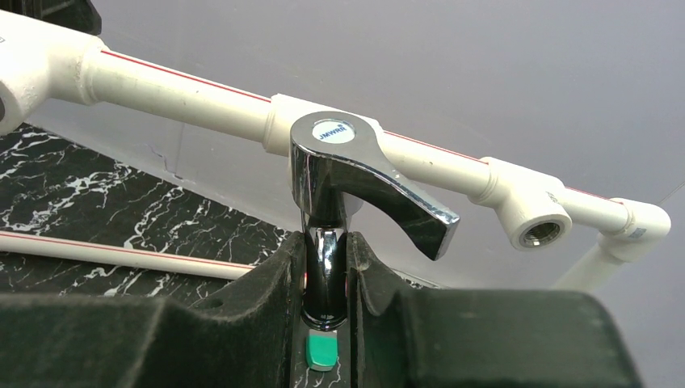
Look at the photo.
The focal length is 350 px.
Compute the depth of the chrome faucet @ 339,162 in camera coordinates.
Options: 109 millimetres | 165 millimetres | 248 millimetres | 72 millimetres
Answer:
109 millimetres
Tell which is farther away: the pipe tee @ 279,120 or the spot at 556,57.
Options: the spot at 556,57 | the pipe tee @ 279,120
Answer:
the spot at 556,57
Tell me the depth offset from the spot at 266,339 to the white pipe @ 178,87.
Options: 25 millimetres | 39 millimetres | 91 millimetres | 59 millimetres
Answer:
91 millimetres
Would you say the spot at 149,15 or the spot at 139,127 is farther from the camera?
Options: the spot at 149,15 | the spot at 139,127
Answer:
the spot at 139,127
What's the difference between how far the spot at 523,267 is and how far the spot at 662,170 is from the camera?
Options: 139 millimetres | 64 millimetres | 206 millimetres | 94 millimetres
Answer:
139 millimetres
How far does the spot at 267,155 lie from the point of view of this shot?
Options: 1381 millimetres | 639 millimetres | 435 millimetres | 940 millimetres
Answer:
639 millimetres
What's the spatial distance between the spot at 149,15 and the chrome faucet @ 339,162?
Options: 603 millimetres | 278 millimetres | 59 millimetres | 129 millimetres
Answer:
603 millimetres
How far would I have to move to get from the white pipe @ 178,87 to the pipe tee @ 279,120 in a straight line?
Options: 51 millimetres | 85 millimetres
Answer:
51 millimetres
